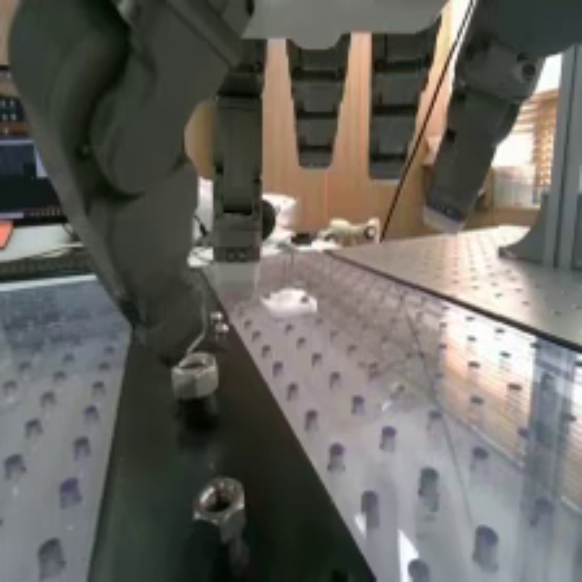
### Which direction on screen, down or up, brings the black keyboard @ 79,261 to the larger nut?
down

### which direction in depth does the black keyboard @ 79,261 travel to get to the larger nut: farther from the camera or closer to it?
closer

### With the gripper camera fixed, should the black keyboard @ 79,261 be shifted right or left to centre it horizontally?
right

